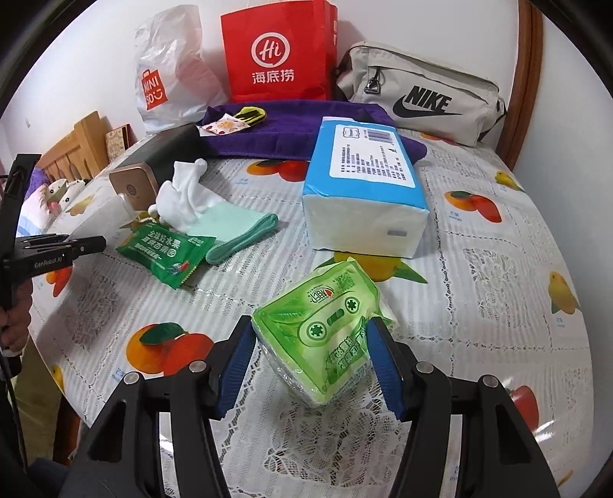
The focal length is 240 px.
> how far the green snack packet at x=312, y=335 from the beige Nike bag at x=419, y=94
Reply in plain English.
I get 46.7cm.
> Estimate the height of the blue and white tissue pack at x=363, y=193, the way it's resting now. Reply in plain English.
It stands 6.1cm high.
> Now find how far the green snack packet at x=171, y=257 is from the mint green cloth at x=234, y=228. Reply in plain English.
My estimate is 6.2cm.
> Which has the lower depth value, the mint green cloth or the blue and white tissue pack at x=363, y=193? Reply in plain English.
The blue and white tissue pack is nearer the lens.
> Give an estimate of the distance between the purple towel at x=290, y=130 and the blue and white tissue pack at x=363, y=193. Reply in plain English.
roughly 28.5cm
